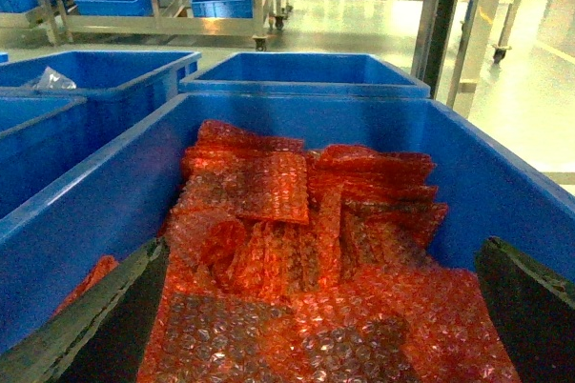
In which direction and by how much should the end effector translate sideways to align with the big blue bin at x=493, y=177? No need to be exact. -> 170 millimeters to the right, approximately.
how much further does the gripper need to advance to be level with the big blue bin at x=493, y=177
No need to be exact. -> Around 210 millimeters to go.
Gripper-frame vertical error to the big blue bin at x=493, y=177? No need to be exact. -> Move the gripper 110 millimeters down.
